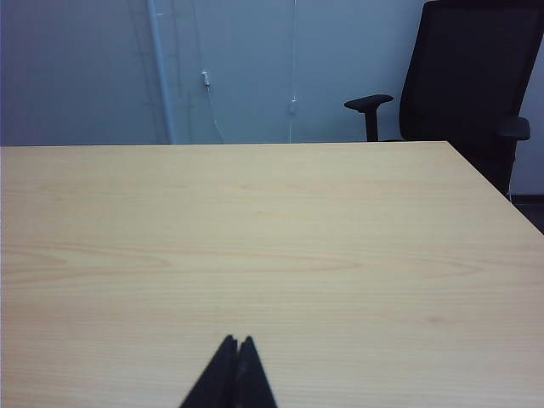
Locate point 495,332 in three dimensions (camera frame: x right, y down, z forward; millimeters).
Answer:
(173, 103, 307)

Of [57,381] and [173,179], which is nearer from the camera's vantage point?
[57,381]

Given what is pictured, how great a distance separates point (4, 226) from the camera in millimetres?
481

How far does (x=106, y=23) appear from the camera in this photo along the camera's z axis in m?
1.704

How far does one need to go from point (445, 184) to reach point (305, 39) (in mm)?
1369

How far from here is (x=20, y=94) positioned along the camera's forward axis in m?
1.858

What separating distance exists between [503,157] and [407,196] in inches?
40.36

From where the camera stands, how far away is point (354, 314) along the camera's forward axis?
1.083 ft

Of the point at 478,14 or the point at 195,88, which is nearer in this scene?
the point at 478,14

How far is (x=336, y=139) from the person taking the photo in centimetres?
191.1

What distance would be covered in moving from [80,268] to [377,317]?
0.977 feet

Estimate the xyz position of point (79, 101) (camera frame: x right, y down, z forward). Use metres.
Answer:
(-0.948, -0.486, 1.866)

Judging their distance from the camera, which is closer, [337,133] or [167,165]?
[167,165]

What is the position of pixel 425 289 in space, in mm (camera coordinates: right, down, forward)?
(136, 79, 356)

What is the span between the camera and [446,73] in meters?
1.526

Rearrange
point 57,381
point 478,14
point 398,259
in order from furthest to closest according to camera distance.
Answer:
point 478,14 > point 398,259 > point 57,381

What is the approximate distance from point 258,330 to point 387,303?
115mm

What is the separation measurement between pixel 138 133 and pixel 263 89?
2.200ft

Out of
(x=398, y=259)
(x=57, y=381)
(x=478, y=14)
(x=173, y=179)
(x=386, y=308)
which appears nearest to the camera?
(x=57, y=381)

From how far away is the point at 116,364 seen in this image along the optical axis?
0.290 metres

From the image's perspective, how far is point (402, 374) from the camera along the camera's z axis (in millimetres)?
275

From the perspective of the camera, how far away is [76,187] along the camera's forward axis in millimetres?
583

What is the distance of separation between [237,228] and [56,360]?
0.226 meters
